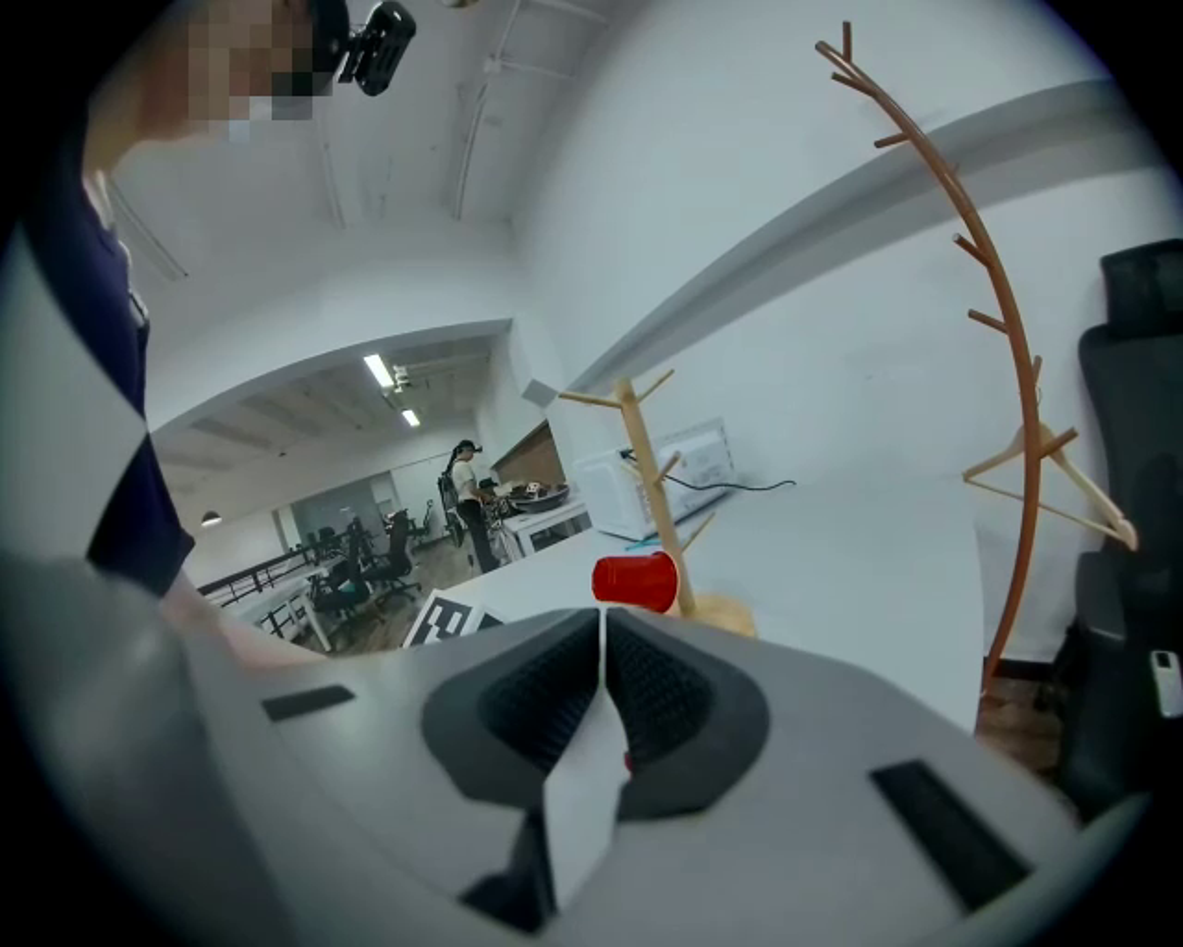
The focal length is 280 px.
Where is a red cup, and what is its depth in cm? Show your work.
Pixel: (625, 579)
Endpoints: (592, 582), (677, 582)
Apparent size = 677 - 592 = 85 px
Real size ≈ 9.1 cm
Distance = focal length · real size / apparent size = 280 · 9.1 / 85 = 30.0 cm
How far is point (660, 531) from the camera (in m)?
0.313
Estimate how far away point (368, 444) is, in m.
4.248
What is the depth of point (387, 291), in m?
1.434
